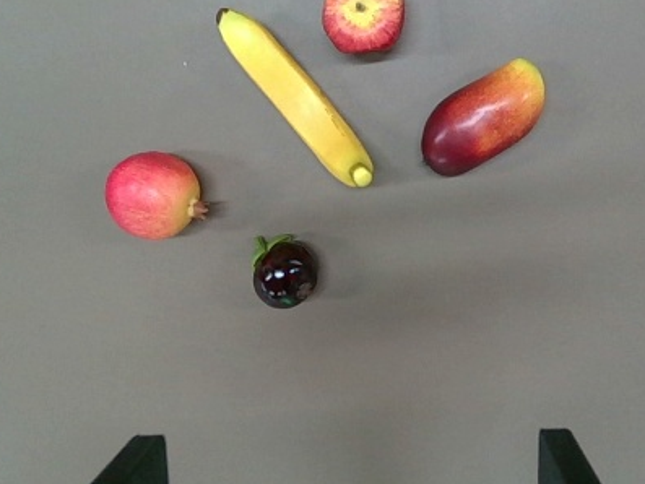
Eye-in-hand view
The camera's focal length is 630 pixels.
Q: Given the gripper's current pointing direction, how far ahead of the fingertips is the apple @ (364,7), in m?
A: 0.348 m from the fingertips.
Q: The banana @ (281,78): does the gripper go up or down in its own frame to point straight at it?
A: Move the gripper up.
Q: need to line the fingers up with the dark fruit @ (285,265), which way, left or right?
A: It's left for the dark fruit @ (285,265).
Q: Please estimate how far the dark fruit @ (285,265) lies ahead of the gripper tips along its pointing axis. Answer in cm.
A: About 39.1 cm along the axis.
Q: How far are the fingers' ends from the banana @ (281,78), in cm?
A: Around 41.7 cm, I'd say.
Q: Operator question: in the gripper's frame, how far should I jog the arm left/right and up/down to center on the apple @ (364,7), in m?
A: Go 0.015 m left and 0.190 m up.
